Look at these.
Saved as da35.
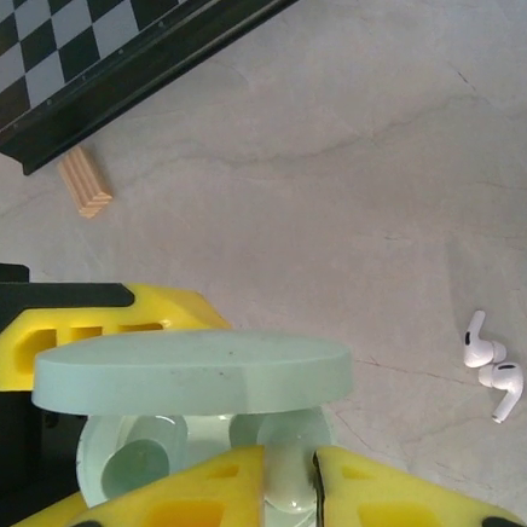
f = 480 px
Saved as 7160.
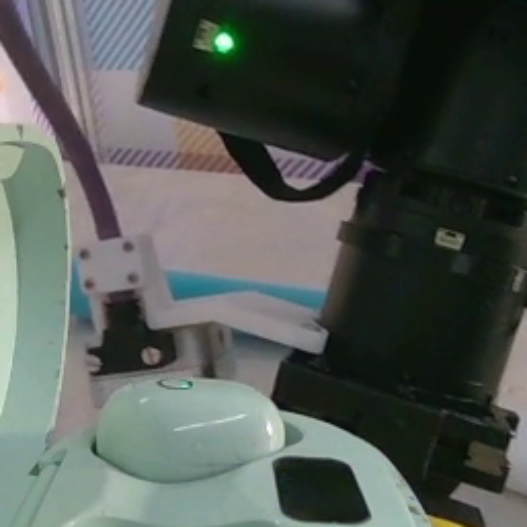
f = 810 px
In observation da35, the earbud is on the right.
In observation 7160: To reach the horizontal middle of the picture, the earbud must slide right.
